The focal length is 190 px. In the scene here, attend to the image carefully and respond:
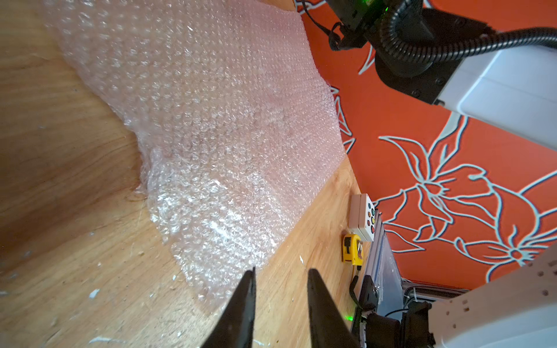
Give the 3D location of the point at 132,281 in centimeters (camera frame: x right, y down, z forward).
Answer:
(-10.2, 7.3, 13.4)

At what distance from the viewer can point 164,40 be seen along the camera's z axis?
0.18 metres

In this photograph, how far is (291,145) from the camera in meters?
0.31

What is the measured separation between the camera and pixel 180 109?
7.10 inches

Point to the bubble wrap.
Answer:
[217, 121]

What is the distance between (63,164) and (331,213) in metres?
0.35

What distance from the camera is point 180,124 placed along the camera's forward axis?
178 mm

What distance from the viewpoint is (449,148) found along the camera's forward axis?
0.45 metres

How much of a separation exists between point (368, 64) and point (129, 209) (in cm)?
52.8

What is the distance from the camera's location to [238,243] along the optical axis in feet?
0.67

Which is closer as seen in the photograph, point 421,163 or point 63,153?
point 63,153

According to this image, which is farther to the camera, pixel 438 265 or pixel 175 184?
pixel 438 265

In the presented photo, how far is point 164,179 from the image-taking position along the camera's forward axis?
160 mm

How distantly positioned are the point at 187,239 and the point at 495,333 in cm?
38.2

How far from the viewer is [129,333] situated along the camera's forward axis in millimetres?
128

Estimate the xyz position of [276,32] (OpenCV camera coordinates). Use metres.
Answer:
(-0.007, -0.223, 0.338)

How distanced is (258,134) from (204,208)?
114 millimetres

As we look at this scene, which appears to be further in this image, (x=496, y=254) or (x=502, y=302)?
(x=496, y=254)
